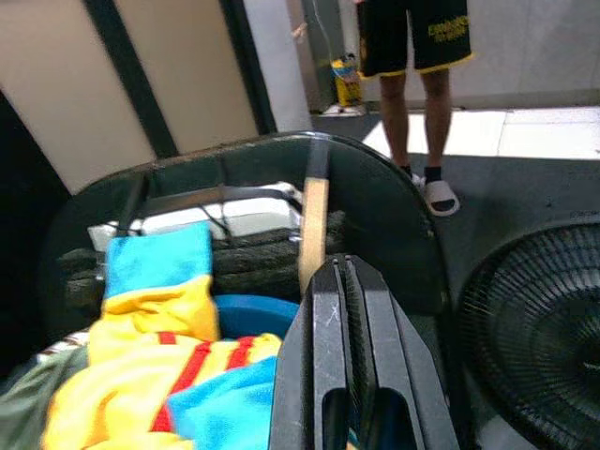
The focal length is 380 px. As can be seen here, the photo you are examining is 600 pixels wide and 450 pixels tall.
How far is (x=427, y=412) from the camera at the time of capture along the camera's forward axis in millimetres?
64

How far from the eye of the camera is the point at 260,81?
3.581 ft

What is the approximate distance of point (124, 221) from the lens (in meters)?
0.339

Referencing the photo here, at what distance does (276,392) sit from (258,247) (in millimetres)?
239

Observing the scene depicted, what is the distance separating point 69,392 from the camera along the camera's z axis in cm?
20.2

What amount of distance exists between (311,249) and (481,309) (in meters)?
0.284

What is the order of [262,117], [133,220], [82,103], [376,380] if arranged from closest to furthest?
[376,380]
[133,220]
[82,103]
[262,117]

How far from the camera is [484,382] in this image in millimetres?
458

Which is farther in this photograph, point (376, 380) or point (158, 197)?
point (158, 197)

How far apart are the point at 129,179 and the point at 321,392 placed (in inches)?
14.76

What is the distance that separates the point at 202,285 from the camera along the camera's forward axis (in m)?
0.283

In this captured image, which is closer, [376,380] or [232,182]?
[376,380]

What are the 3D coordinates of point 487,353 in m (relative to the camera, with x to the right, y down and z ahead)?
(0.226, 0.162, 0.449)

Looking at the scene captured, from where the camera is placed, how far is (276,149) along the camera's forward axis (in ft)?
1.178

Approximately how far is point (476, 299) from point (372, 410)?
43.9 cm

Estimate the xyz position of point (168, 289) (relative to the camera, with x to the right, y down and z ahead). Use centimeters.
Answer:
(-10.0, 5.3, 28.6)

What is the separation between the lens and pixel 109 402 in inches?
7.40

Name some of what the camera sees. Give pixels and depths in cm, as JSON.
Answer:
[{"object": "round blue basket", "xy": [246, 312], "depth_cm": 26.9}]
